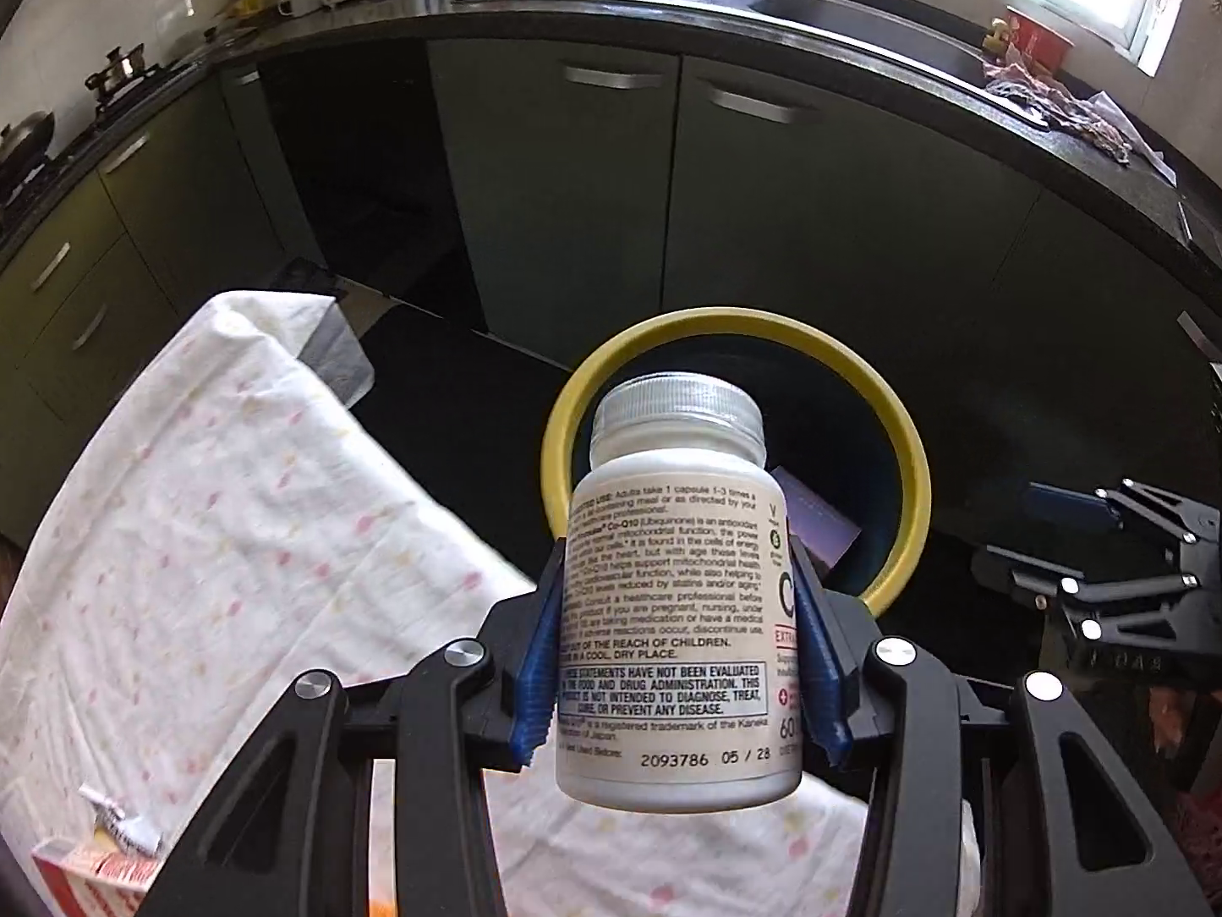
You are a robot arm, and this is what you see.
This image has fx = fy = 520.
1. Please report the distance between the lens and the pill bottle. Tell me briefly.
It's roughly 7.9 cm from the lens.
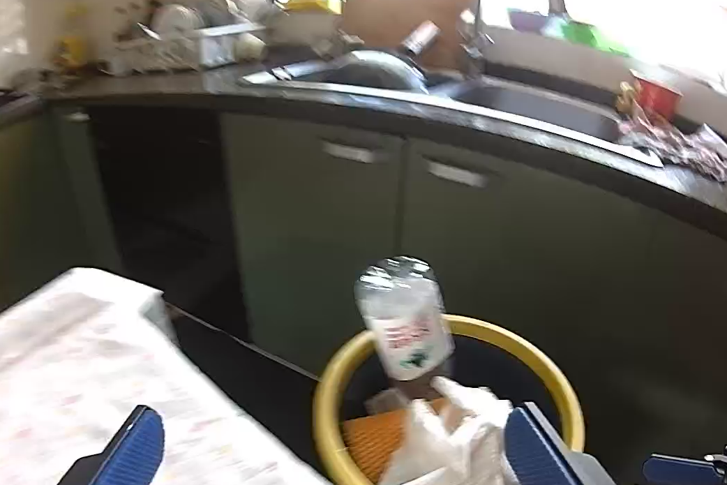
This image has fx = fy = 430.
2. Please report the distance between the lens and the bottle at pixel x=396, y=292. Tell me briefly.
It's roughly 34.5 cm from the lens.
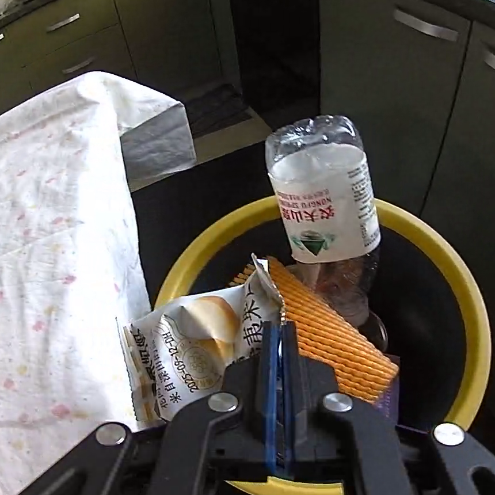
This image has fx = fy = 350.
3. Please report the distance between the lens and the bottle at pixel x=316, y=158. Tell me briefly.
It's roughly 21.1 cm from the lens.
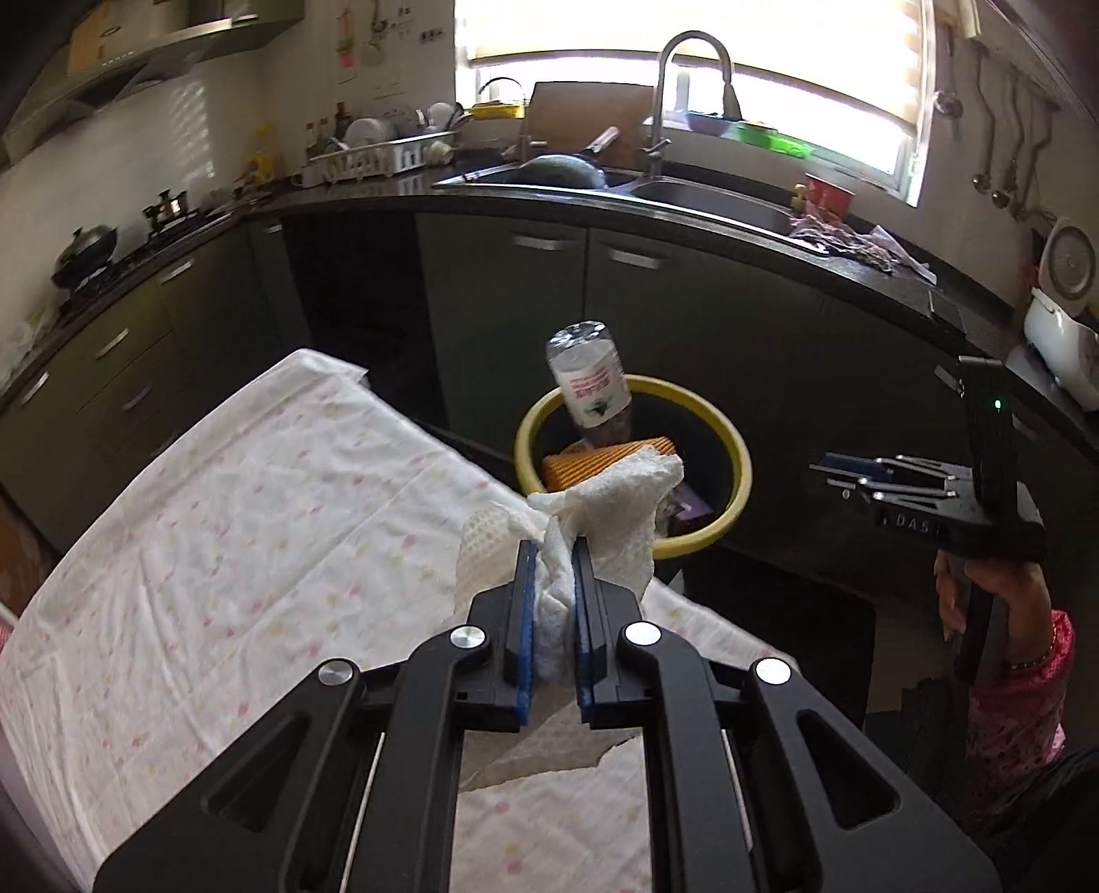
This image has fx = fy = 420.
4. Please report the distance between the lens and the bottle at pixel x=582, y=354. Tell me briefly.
It's roughly 39.3 cm from the lens.
